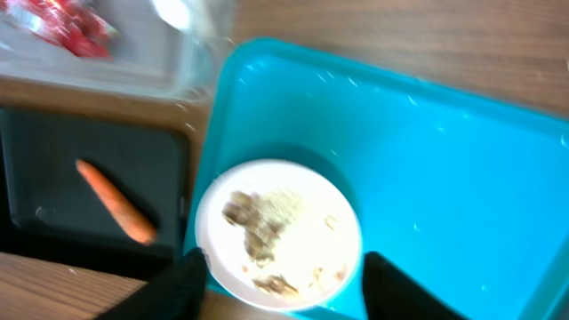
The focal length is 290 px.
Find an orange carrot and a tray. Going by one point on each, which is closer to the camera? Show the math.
Orange carrot: at (137, 227), depth ≈ 33.9 cm
Tray: at (60, 228), depth ≈ 38.4 cm
Depths: 33.9 < 38.4
Closer: orange carrot
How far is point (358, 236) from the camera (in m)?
0.325
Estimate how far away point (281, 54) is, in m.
0.295
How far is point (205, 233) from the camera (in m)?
0.336
